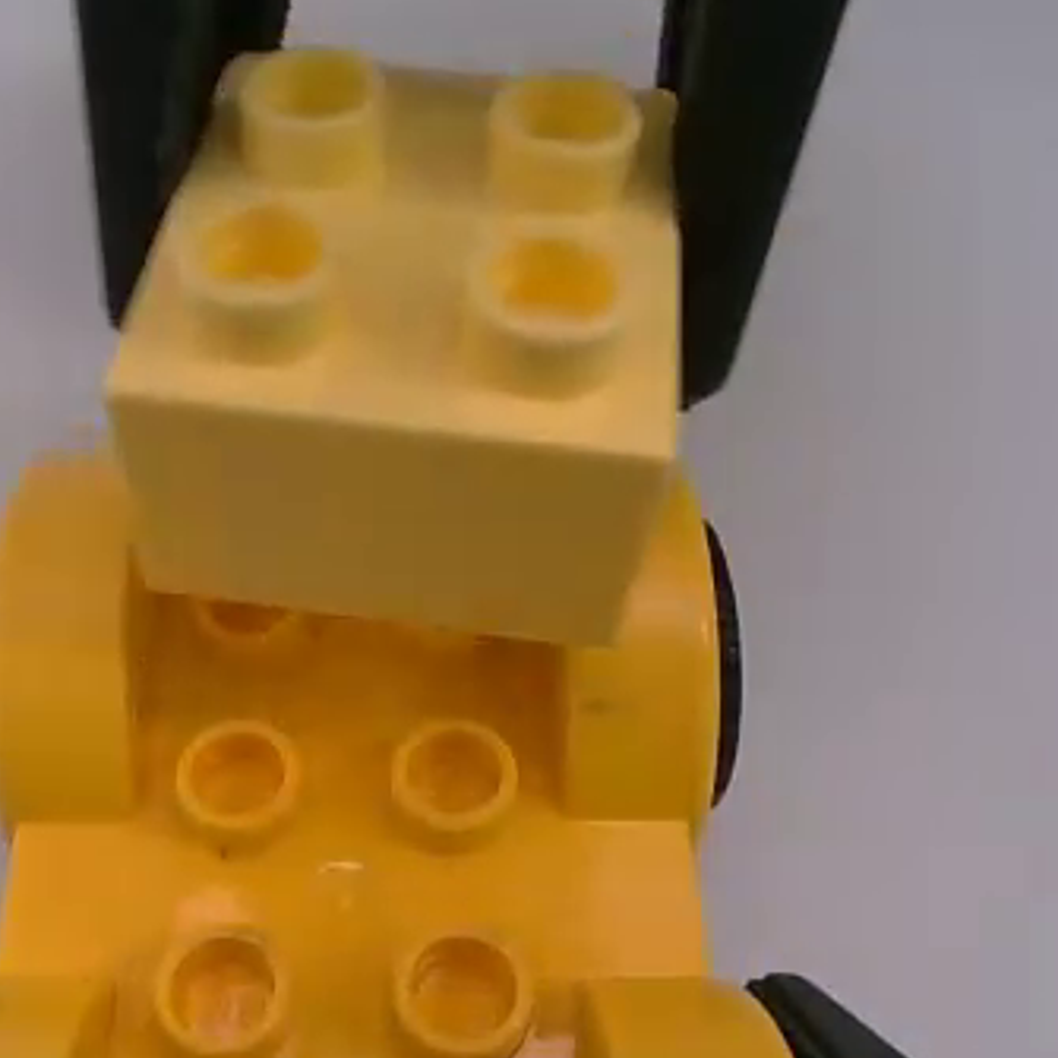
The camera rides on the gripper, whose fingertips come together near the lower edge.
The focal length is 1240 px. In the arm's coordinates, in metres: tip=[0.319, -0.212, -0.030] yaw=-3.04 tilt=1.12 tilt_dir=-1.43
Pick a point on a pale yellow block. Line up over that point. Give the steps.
Pale yellow block: at (393, 484)
Spot straight below the gripper: (355, 1053)
Error right in the image ≈ 0.006 m
Error up in the image ≈ 0.018 m
Image right, in the arm's axes = (cos(yaw), sin(yaw)) = (cos(-3.04), sin(-3.04)) = (-0.995, -0.101)
Image up, in the arm's axes = (-sin(yaw), cos(yaw)) = (0.101, -0.995)
Move = error right × image right + error up × image up = 0.006 × (-0.995, -0.101) + 0.018 × (0.101, -0.995) = (-0.004, -0.019) m
Goal = tip + move = (0.319, -0.212) + (-0.004, -0.019) = (0.315, -0.231) m
Distance to move = √((-0.004)² + (-0.019)²) = 0.019 m
Already lined up (within 0.02 m)? 0.019 < 0.02, so yes
